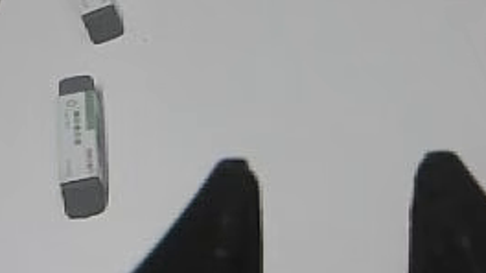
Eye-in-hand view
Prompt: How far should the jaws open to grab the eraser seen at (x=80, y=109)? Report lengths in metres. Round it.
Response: The eraser seen at (x=80, y=109): about 0.02 metres.

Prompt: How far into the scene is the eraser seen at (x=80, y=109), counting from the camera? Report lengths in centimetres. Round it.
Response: Roughly 37 centimetres.

